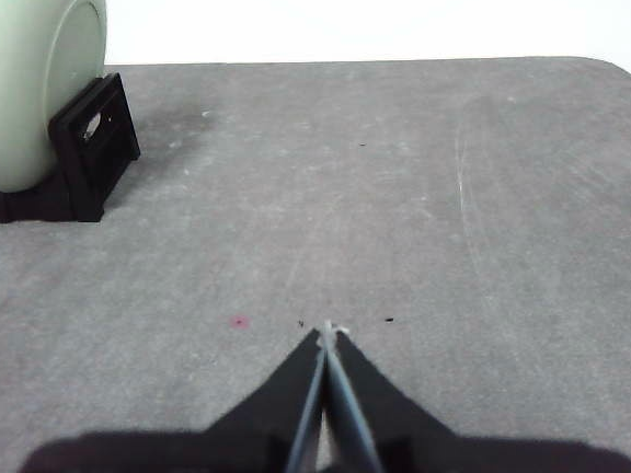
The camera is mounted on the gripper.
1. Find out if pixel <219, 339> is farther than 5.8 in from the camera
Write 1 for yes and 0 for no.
1
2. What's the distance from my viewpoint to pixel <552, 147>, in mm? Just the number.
465
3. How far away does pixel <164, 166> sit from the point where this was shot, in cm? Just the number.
45.4
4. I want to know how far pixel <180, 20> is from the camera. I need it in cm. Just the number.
67.7
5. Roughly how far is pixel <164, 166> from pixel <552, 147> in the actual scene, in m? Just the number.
0.362
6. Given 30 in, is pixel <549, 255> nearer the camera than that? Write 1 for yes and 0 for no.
1
